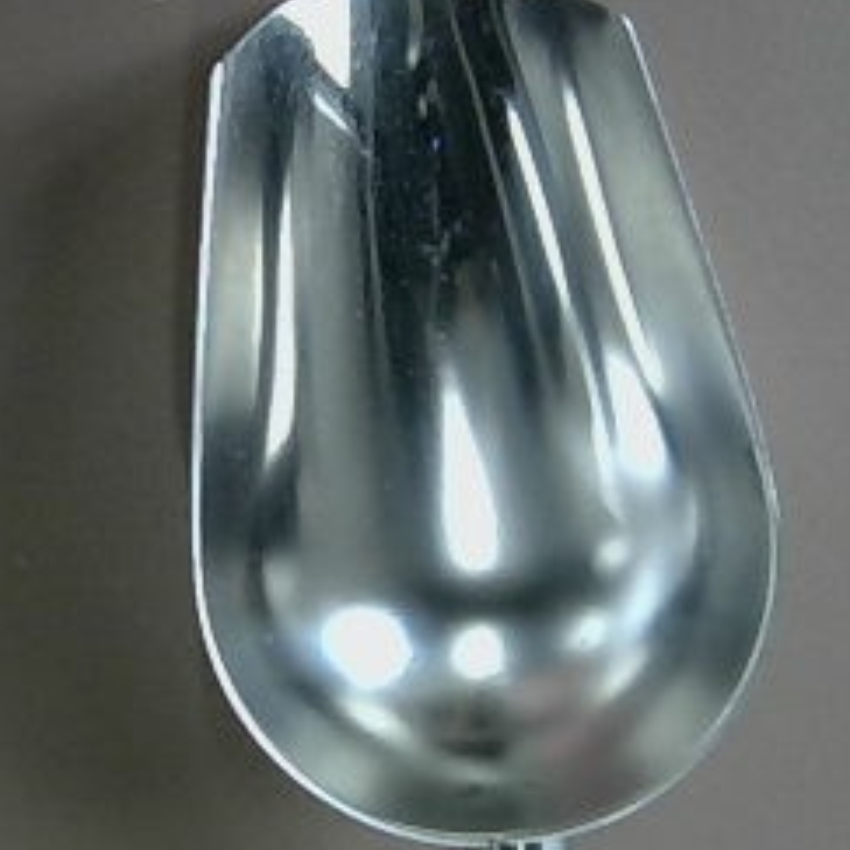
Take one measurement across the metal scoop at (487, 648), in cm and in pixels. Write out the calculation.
True size: about 9.1 cm
Opposite edges: (211, 648), (757, 648)
Size in pixels = 757 - 211 = 546 px
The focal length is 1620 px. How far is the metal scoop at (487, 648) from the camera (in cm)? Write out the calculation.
Depth = focal length * true size / size in pixels = 1620 * 9.1 / 546 = 27.0 cm
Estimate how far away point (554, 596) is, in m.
0.290
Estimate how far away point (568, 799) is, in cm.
27.4
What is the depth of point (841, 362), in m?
0.303
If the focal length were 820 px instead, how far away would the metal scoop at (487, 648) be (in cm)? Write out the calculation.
Depth = focal length * true size / size in pixels = 820 * 9.1 / 546 = 13.7 cm
